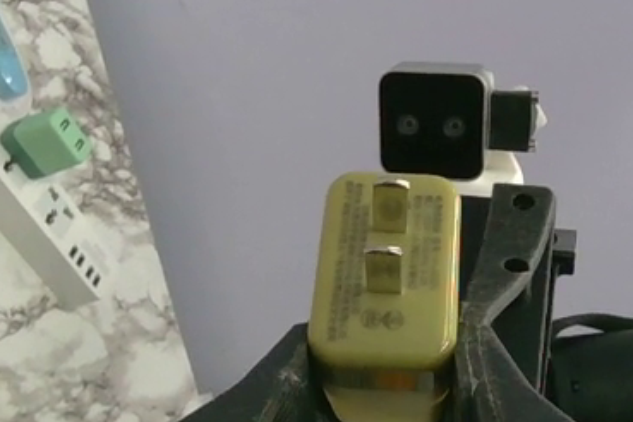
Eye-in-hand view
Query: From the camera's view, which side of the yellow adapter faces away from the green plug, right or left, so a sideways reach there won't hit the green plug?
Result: right
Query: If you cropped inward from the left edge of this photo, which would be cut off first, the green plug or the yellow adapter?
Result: the green plug
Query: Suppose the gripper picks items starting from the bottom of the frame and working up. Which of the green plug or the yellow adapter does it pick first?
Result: the yellow adapter
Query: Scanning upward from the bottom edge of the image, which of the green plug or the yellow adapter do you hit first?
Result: the yellow adapter
